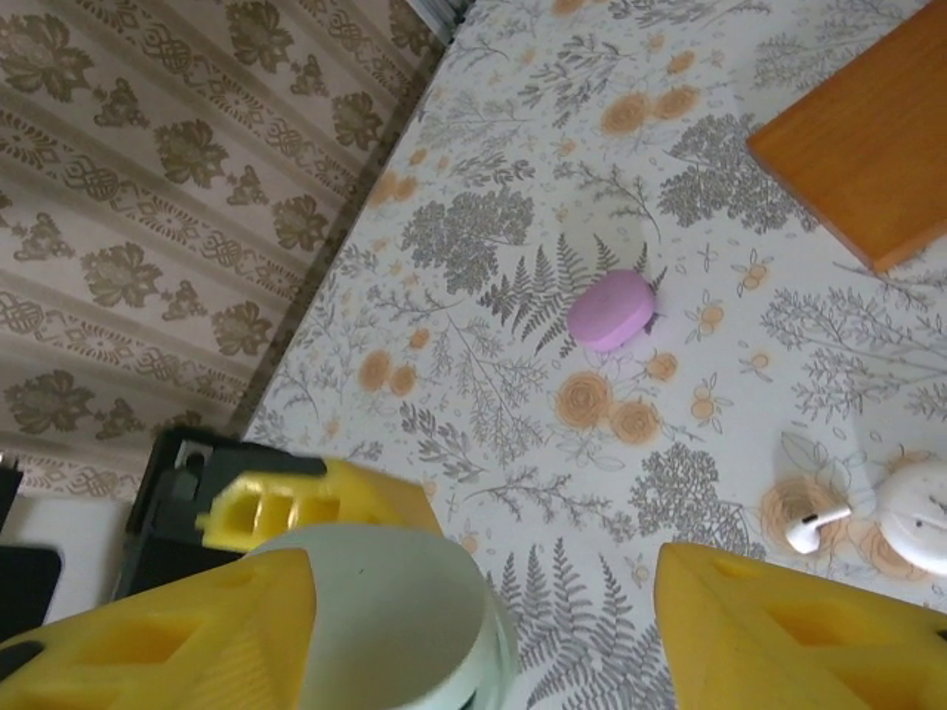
Prompt: Determine the physical width of the lilac case seen at column 611, row 311. I need it in cm. Roughly is fine. Reply in plain English.
Response: Something like 6 cm.

Prompt: Who is nearer to the camera, the orange board seen at column 873, row 133 or the loose earbud seen at column 811, row 530? Reply in plain English.
Response: The loose earbud is nearer.

Prompt: Find the distance between the round white case seen at column 918, row 511 and the camera. I need it in cm. Roughly is fine. Reply in plain English.
Response: It's about 25 cm away.

